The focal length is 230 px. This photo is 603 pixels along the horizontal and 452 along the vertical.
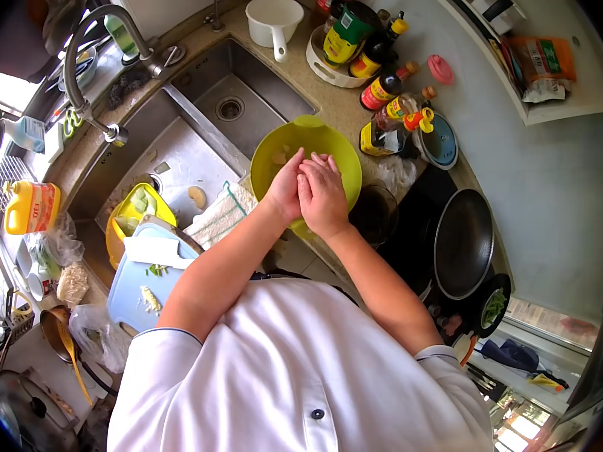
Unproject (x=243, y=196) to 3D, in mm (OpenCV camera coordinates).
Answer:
(-139, -71, 540)

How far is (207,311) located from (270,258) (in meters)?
0.98

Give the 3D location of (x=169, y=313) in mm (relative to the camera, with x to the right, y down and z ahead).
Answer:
(-185, 125, 272)

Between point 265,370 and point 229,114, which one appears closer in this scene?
point 265,370

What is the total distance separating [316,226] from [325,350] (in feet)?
0.68

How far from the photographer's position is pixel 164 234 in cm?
49.3

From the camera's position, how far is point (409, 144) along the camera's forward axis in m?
0.59

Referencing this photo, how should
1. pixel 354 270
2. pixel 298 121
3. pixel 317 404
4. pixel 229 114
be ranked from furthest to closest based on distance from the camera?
pixel 229 114
pixel 298 121
pixel 354 270
pixel 317 404

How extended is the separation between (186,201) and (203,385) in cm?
67.4

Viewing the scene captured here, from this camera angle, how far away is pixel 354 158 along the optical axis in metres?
0.50

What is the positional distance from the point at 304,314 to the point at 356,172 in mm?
341

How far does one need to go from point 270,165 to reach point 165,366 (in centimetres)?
44.8

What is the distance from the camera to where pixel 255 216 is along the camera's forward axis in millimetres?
383

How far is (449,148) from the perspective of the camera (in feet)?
1.90

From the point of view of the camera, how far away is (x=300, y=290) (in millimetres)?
378

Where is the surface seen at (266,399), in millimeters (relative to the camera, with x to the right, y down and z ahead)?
(-32, 162, 169)

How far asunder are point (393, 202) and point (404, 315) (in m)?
0.32

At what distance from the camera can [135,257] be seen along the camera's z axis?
473mm

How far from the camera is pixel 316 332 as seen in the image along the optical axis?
0.931ft

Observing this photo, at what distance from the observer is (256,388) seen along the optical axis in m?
0.18

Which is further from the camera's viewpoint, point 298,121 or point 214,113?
point 214,113

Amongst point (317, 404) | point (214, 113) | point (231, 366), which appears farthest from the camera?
point (214, 113)

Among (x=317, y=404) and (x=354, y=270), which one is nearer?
(x=317, y=404)
